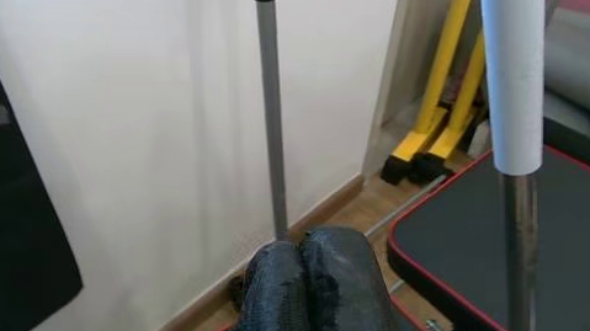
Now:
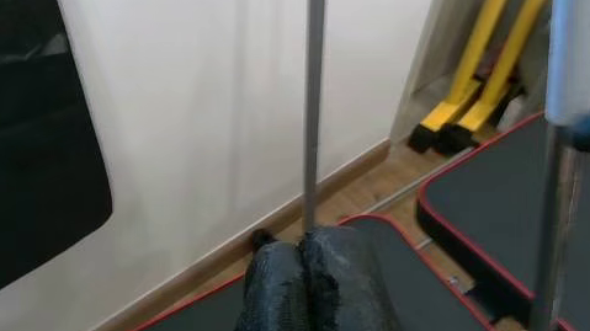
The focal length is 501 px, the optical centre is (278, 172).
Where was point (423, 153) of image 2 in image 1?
[397, 184]
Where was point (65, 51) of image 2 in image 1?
[9, 121]
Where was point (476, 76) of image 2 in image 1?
[441, 103]
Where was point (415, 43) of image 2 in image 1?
[378, 77]
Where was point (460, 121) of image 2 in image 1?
[430, 149]
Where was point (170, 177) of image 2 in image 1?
[137, 234]
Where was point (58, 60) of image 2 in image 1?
[2, 131]
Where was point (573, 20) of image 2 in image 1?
[504, 73]
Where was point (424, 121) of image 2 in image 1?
[395, 152]
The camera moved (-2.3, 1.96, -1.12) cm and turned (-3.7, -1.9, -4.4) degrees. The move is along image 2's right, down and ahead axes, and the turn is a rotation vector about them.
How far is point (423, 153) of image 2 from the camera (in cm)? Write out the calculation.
Same point in image 1: (397, 184)
Lens distortion: small
With the camera's turn undone = (397, 184) rotated by (3.7, 1.9, 4.4) degrees = (415, 161)
Parallax in x = 415 - 423 = -8 px, too small to triangulate
Depth ≈ 114.1 cm
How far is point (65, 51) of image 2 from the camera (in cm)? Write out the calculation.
Same point in image 1: (9, 121)
Lens distortion: small
With the camera's turn undone = (9, 121) rotated by (3.7, 1.9, 4.4) degrees = (33, 69)
Parallax in x = 33 - 65 = -32 px
Pixels from centre = 33 - 278 = -245 px
Depth = (focal length · move right - pixels from centre · move ahead) / parallax = (501 · (-2.3) - (-245) · (-1.12)) / (-32) = (-1152.3 - 274.4) / (-32) = -1426.7 / (-32) = 44.6 cm
